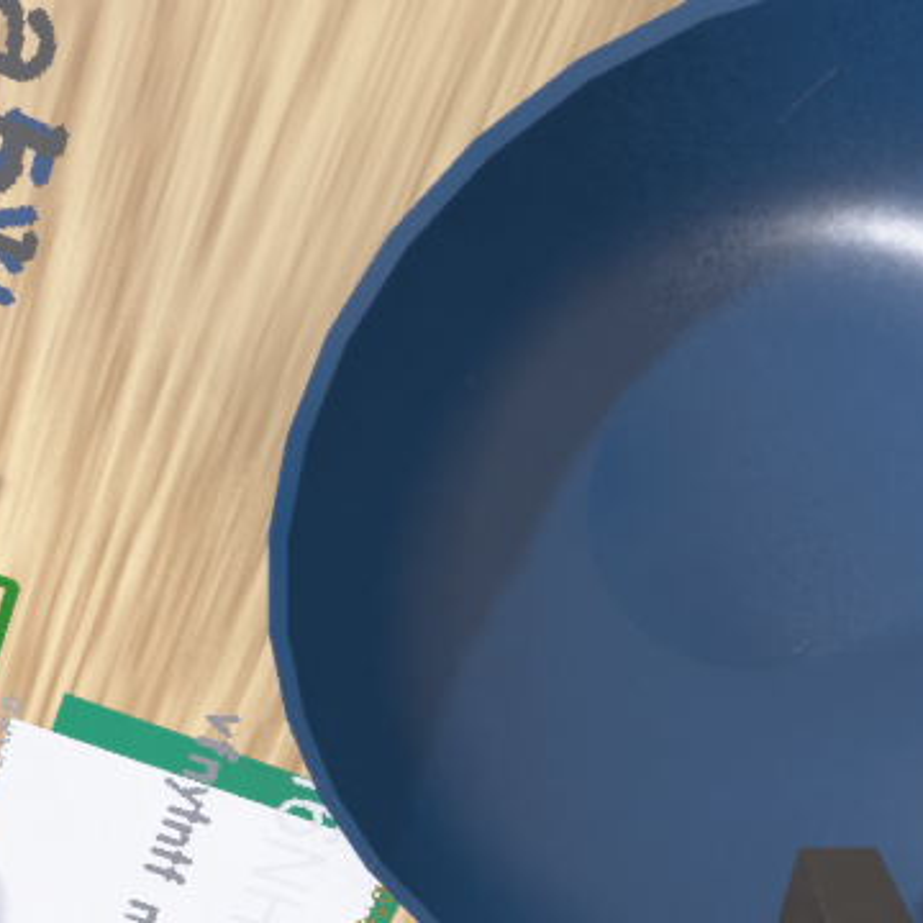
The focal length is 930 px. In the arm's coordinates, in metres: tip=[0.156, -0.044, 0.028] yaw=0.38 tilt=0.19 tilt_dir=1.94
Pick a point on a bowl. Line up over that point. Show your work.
Bowl: pixel (816, 478)
Spot straight below the gripper: (404, 643)
Gap right in the picture ≈ 0.083 m
Gap up in the picture ≈ 0.027 m
Picture right, in the arm's axes = (cos(yaw), sin(yaw)) = (cos(0.38), sin(0.38)) = (0.929, 0.371)
Picture up, in the arm's axes = (-sin(yaw), cos(yaw)) = (-0.371, 0.929)
Move = gap right * picture right + gap up * picture up = 0.083 * (0.929, 0.371) + 0.027 * (-0.371, 0.929) = (0.067, 0.056) m
Goal = tip + move = (0.156, -0.044) + (0.067, 0.056) = (0.223, 0.012) m
Distance to move = sqrt(0.067^2 + 0.056^2) = 0.087 m
Lined up before moving (within 0.02 m)? 0.087 >= 0.02, so no
